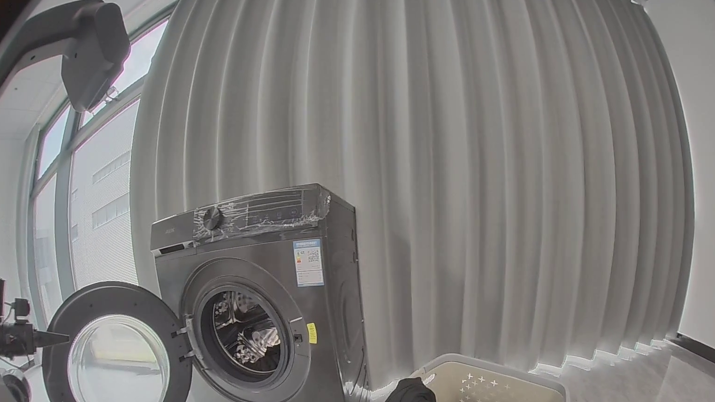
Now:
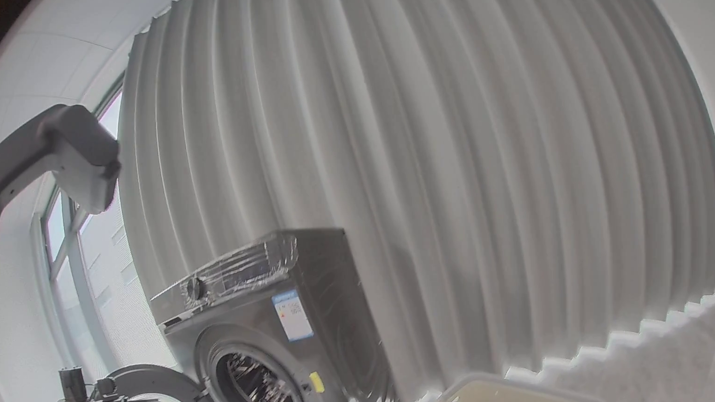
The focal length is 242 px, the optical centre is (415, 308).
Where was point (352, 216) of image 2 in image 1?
[365, 199]
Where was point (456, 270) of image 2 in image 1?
[444, 270]
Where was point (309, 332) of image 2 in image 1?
[320, 282]
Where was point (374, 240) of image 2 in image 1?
[378, 226]
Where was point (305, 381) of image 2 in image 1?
[299, 331]
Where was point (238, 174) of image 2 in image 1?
[265, 133]
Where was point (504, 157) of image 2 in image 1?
[506, 182]
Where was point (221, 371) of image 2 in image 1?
[207, 312]
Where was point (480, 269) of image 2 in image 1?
[466, 272]
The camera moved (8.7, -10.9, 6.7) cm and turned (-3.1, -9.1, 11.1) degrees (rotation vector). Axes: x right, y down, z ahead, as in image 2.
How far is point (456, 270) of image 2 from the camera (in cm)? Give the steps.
Same point in image 1: (444, 270)
Lens distortion: small
Without the rotation = (444, 270) rotated by (3.1, 9.1, -11.1) degrees = (475, 246)
Disparity in y = 246 - 270 = -24 px
Pixels from centre = 246 - 308 = -62 px
Depth = (focal length × move down - pixels from centre × move ahead) / disparity = (242 × (-10.9) - (-62) × 6.7) / (-24) = (-2637.8 - (-415.4)) / (-24) = -2222.4 / (-24) = 92.6 cm
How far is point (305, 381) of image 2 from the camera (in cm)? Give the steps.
Same point in image 1: (299, 331)
Lens distortion: too large to triangulate
Depth ≈ 56.2 cm
